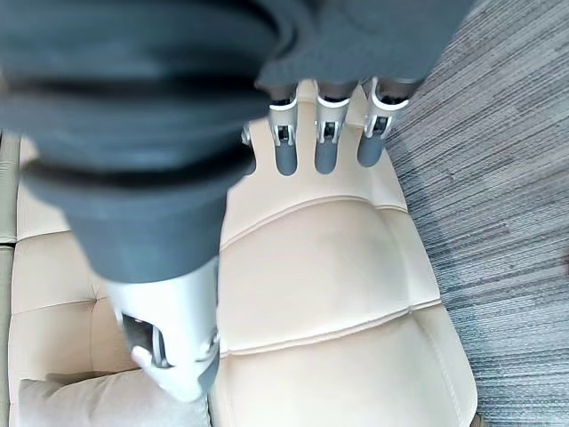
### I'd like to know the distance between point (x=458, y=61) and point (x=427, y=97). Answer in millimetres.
roughly 85 mm

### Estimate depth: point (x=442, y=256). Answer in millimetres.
About 621 mm from the camera.

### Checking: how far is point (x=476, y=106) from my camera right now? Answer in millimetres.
I'd say 586 mm.

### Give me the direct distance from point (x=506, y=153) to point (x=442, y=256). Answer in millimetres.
About 235 mm, straight-line.

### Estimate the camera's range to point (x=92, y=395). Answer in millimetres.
Looks like 528 mm.

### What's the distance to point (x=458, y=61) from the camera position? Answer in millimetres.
611 mm, roughly.

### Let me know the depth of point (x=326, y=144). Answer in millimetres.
About 164 mm from the camera.

